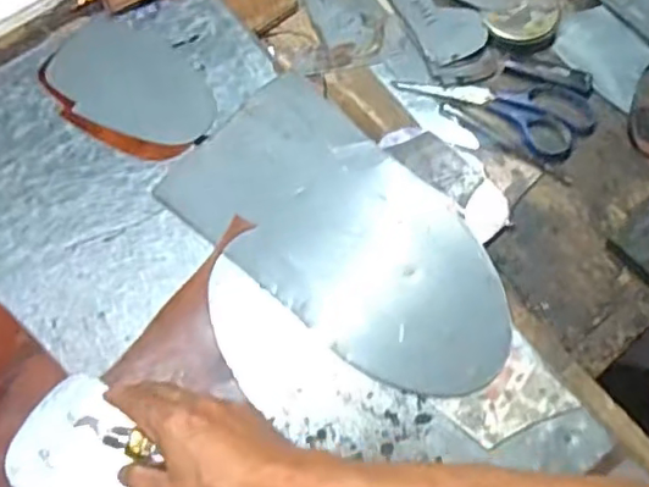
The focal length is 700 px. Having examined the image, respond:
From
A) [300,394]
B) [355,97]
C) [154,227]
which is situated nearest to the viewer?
[300,394]

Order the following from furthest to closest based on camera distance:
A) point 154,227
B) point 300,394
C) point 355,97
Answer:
point 355,97, point 154,227, point 300,394

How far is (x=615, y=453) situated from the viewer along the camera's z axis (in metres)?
0.507

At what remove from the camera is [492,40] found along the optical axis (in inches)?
26.17

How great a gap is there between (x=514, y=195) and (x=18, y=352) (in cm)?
42.8

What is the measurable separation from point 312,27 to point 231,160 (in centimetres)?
17.7

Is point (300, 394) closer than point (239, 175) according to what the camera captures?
Yes

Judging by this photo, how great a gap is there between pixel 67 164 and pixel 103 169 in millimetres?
33

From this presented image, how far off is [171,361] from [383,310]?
170 millimetres

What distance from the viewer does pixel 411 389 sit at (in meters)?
0.534

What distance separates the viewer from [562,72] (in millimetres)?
656

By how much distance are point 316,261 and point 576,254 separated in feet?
0.724

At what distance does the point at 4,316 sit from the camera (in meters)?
0.557

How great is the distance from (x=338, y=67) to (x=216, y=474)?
40.5 cm

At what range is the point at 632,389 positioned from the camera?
1.335 metres

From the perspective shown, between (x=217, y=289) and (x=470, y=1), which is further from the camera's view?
(x=470, y=1)

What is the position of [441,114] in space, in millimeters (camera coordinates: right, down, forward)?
(107, -120, 647)

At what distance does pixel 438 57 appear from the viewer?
665 millimetres

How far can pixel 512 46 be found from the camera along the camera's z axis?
66.5 centimetres

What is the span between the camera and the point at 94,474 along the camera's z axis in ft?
1.691

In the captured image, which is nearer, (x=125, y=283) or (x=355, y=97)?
(x=125, y=283)

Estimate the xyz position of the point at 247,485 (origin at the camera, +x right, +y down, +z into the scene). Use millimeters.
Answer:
(-45, 138, 410)

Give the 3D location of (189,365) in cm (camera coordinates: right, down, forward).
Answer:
(-10.4, 9.3, 54.4)
